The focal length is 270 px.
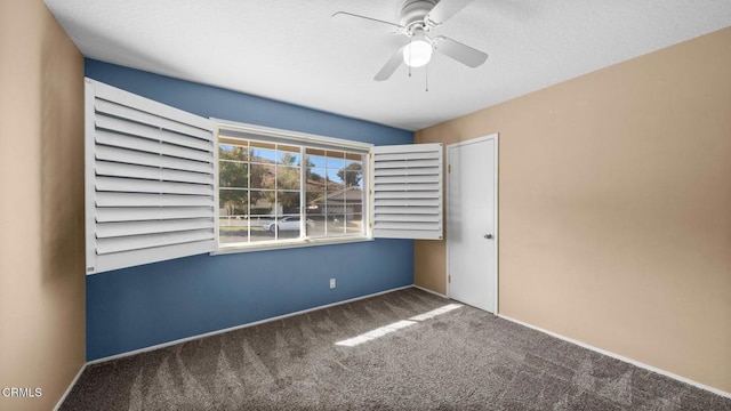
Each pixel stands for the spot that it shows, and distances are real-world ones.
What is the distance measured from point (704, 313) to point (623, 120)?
1.43 metres

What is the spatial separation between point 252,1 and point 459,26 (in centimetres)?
122

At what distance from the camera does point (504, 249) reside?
2.93m

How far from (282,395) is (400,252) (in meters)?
2.45

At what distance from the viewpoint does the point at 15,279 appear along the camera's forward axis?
4.14 feet

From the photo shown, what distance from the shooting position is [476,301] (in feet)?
10.5

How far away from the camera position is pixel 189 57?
79.2 inches

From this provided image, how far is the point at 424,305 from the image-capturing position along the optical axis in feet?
10.8

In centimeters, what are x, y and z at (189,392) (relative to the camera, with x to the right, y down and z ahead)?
(-117, 123, 178)

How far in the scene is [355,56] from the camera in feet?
6.56

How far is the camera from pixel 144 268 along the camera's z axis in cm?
220

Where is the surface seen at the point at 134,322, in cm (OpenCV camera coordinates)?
(-187, 95, 217)

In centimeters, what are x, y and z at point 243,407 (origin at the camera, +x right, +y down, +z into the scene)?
(-75, 124, 165)

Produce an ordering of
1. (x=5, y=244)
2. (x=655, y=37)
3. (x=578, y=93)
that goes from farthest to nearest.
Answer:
(x=578, y=93)
(x=655, y=37)
(x=5, y=244)

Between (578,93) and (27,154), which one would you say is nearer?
(27,154)

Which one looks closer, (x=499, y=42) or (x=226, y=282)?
(x=499, y=42)

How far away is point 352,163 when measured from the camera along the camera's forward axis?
3572mm

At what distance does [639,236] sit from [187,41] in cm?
355

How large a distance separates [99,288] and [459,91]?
11.4 feet

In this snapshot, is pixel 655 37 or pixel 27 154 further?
pixel 655 37

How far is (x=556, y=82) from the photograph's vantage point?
2453mm

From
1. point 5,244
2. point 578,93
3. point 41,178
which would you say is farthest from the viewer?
point 578,93

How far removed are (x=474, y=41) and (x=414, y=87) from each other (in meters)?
0.76
